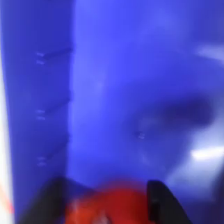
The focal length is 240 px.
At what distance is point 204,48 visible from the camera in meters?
0.132

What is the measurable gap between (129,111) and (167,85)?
30 mm

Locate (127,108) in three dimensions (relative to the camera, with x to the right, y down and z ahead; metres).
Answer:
(0.010, -0.002, 0.158)

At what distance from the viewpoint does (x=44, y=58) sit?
5.33 inches

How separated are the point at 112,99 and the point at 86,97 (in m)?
0.019

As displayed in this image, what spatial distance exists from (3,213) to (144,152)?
170mm

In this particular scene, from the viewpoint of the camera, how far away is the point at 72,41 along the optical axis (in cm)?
15.4

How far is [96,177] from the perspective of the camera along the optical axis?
18.1cm

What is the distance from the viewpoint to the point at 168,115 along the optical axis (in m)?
0.149

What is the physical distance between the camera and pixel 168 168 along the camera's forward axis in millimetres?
157

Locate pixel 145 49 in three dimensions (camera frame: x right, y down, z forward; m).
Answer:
(0.020, -0.037, 0.144)

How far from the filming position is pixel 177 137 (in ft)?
0.493

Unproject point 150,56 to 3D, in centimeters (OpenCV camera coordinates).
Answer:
(2.3, -3.3, 14.4)

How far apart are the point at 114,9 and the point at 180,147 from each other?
0.093m

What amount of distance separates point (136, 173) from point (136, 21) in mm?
99

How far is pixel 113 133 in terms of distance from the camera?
16.6cm

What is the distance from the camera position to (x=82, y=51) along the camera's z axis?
0.158 m

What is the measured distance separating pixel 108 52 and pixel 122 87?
0.024 meters
